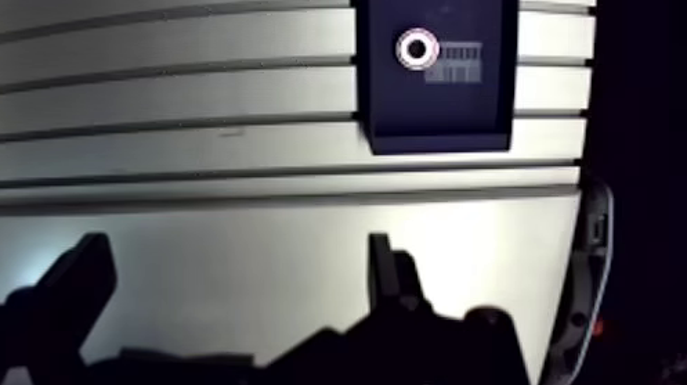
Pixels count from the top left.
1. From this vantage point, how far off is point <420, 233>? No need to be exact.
20 inches
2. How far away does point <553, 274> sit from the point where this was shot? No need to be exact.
21 inches
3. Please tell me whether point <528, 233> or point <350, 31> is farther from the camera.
point <528, 233>
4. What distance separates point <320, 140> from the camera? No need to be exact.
19 inches
